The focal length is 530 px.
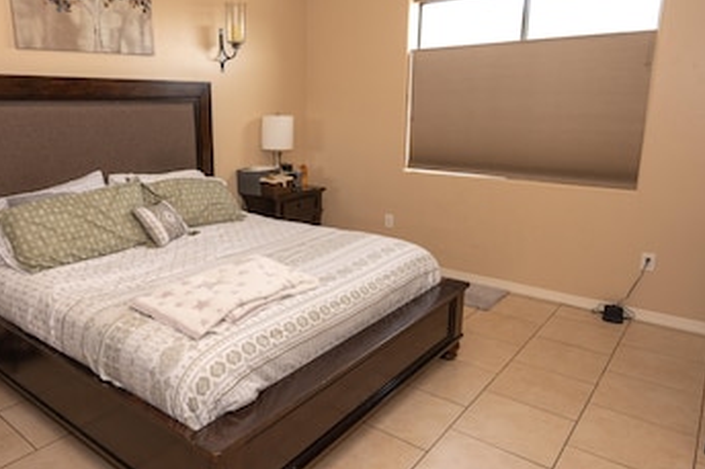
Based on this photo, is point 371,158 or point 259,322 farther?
point 371,158

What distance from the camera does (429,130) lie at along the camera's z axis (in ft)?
14.0

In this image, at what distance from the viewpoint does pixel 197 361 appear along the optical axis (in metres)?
1.63

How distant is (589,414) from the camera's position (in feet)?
8.62

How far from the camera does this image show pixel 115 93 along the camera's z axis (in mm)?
3128

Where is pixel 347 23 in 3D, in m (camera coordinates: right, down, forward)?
(-0.08, -1.77, 4.42)

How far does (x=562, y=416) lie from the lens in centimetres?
260

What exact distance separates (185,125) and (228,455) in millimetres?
2663

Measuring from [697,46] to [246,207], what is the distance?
3.10 meters

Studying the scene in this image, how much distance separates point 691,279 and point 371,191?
2.25 meters

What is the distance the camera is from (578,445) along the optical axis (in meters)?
2.40

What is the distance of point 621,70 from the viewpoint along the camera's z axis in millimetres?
3494

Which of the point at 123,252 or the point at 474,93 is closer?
the point at 123,252

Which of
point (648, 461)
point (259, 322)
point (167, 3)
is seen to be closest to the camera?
point (259, 322)

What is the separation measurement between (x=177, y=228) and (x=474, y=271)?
237 cm

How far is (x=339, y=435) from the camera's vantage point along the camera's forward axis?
2131mm

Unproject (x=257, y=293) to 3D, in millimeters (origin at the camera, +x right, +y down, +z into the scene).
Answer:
(-381, 226, 2009)

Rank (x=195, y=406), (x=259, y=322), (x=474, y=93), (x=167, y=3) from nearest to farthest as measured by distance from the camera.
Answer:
1. (x=195, y=406)
2. (x=259, y=322)
3. (x=167, y=3)
4. (x=474, y=93)

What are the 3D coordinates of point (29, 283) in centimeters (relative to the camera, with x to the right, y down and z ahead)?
(-143, 22, 217)

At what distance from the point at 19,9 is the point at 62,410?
2.12 metres

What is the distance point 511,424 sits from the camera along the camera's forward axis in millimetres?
2509

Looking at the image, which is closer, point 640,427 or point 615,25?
point 640,427

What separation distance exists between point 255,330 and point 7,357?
138 centimetres
